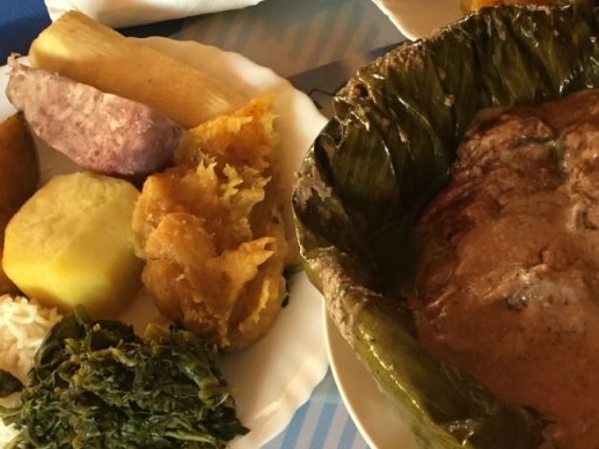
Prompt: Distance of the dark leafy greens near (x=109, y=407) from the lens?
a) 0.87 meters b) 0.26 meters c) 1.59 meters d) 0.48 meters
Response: d

